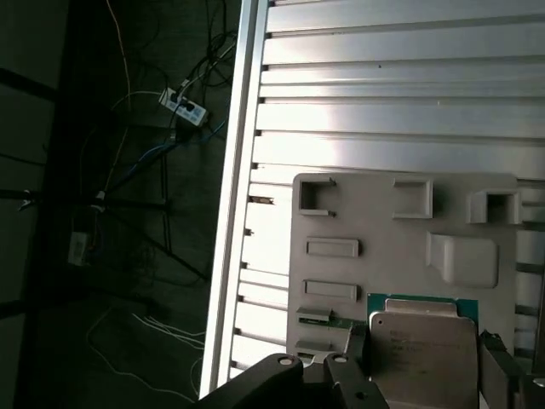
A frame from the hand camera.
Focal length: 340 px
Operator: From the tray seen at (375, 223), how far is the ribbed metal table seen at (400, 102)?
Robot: Around 12.7cm.
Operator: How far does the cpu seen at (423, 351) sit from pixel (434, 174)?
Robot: approx 23.0cm
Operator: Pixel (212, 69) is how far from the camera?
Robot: Maybe 119.4cm.
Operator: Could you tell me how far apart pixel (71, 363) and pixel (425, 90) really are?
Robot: 163.2cm or so.
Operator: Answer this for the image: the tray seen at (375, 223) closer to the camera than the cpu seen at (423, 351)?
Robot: nope
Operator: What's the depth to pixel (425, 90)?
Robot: Pixel (425, 90) sits about 33.5cm away.
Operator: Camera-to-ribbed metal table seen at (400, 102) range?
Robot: The camera is 34.4cm from the ribbed metal table seen at (400, 102).
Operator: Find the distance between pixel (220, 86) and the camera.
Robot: 118.2cm from the camera.
